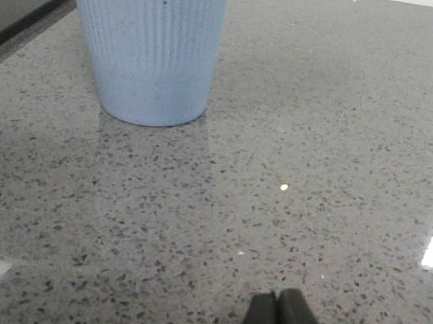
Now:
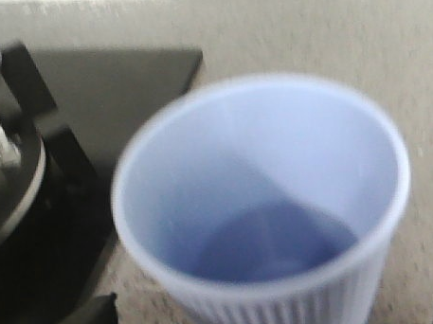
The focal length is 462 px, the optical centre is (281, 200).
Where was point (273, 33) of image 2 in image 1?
out of view
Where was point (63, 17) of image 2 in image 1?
out of view
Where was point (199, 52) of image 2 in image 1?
out of view
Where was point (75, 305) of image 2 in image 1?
out of view
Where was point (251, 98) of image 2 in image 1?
out of view
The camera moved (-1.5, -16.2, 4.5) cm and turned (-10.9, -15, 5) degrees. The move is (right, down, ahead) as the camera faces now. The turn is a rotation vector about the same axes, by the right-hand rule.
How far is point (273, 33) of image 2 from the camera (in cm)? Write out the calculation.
Same point in image 1: out of view, so can't triangulate
Depth by eye ≈ 39.0 cm
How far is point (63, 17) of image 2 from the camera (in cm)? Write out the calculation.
Same point in image 1: out of view, so can't triangulate
Depth by eye ≈ 44.8 cm
